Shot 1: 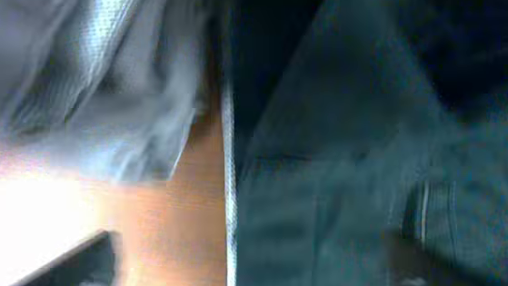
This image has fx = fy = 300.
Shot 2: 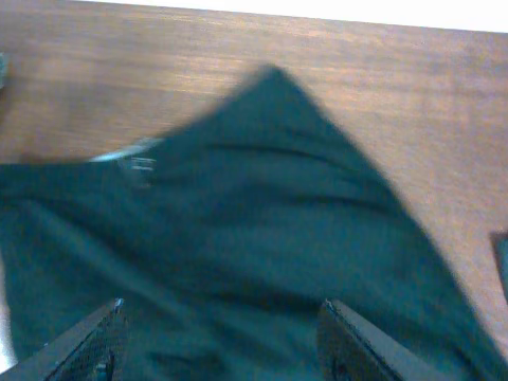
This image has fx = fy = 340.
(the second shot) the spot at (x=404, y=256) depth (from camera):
42.2 cm
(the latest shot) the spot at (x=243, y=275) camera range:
40.9 cm
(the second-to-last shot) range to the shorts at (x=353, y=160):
17.7 cm
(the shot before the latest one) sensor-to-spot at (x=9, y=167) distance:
15.4 cm
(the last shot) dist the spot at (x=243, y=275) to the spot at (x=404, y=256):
19.1 cm
